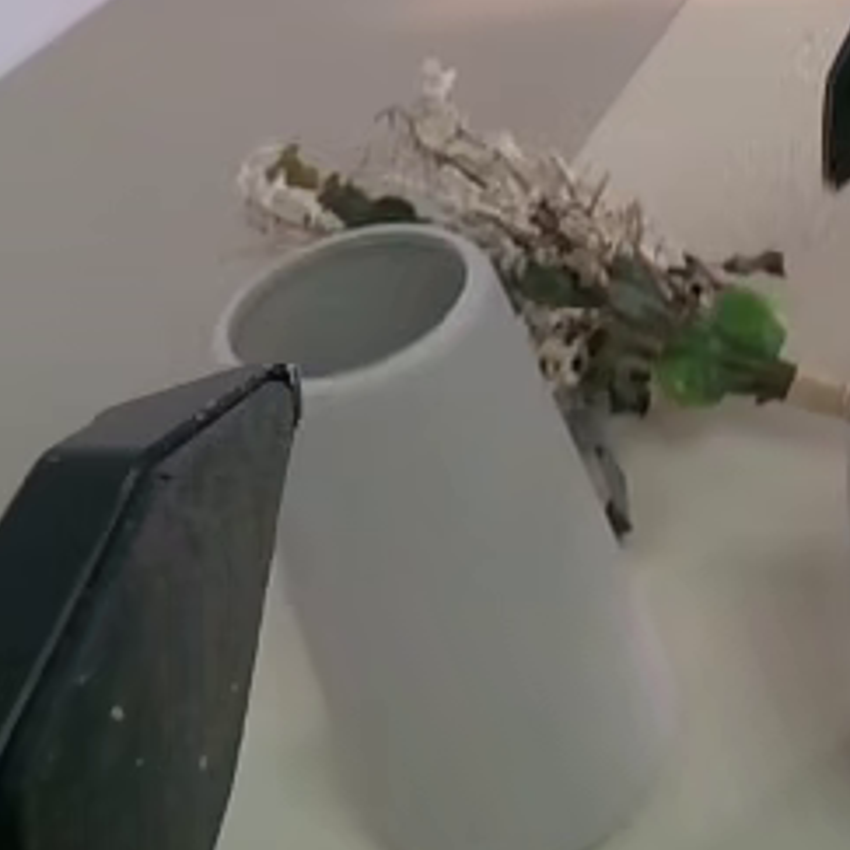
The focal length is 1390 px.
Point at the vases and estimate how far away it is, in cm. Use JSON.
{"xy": [421, 554], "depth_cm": 25.3}
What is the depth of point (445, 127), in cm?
42.5
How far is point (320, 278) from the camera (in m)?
0.267
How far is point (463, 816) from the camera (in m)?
0.285
